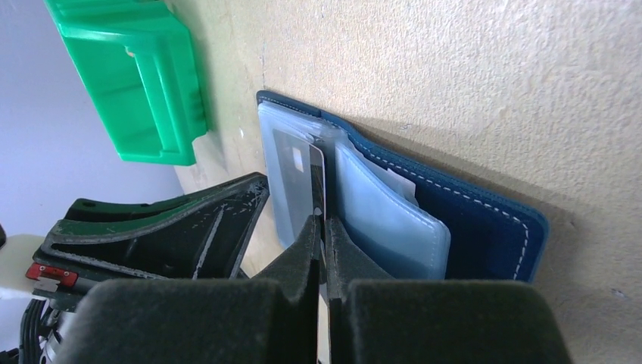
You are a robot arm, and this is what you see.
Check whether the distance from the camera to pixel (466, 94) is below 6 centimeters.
no

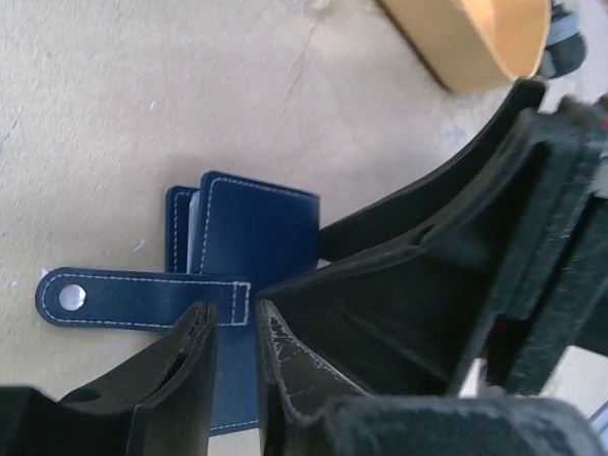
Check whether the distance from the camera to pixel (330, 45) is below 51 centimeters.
yes

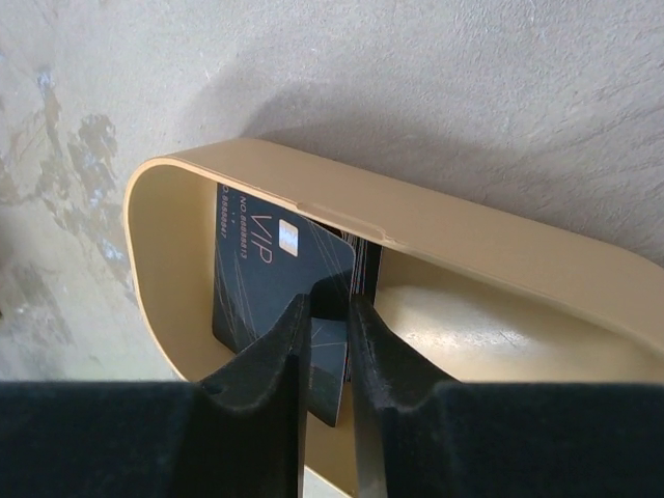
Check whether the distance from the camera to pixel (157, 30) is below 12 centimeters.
no

